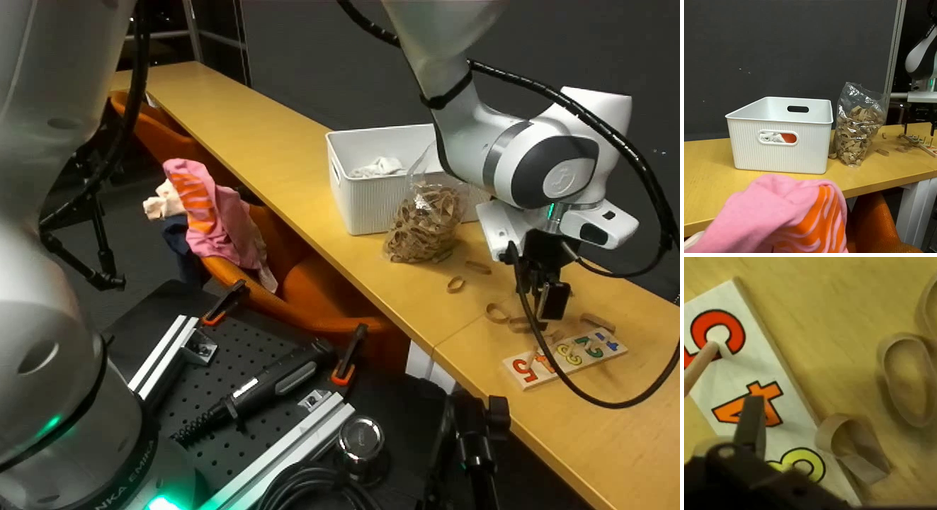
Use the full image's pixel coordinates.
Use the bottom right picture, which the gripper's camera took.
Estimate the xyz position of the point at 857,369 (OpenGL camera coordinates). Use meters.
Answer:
(0.025, 0.008, -0.225)

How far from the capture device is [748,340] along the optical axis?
0.209 m

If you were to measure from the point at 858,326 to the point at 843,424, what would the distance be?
0.056 metres

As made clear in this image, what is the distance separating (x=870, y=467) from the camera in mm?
238

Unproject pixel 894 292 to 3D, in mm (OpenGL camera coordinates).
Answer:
(42, 45, -206)

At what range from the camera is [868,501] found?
26.2 cm

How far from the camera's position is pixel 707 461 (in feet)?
0.375

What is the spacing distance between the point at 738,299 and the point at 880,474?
0.125 metres

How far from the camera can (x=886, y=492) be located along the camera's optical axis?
259 millimetres

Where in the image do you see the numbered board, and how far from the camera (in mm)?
(753, 369), 216 mm

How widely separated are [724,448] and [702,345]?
0.352 feet

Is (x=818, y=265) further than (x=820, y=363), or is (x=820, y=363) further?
(x=820, y=363)

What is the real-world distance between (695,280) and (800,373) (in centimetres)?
7.2

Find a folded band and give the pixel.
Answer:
(871, 449)

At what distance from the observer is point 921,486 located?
0.837ft

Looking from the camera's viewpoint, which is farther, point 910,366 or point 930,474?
point 930,474

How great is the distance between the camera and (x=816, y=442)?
228mm

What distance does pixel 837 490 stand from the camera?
0.246 meters

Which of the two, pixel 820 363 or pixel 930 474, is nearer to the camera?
pixel 820 363
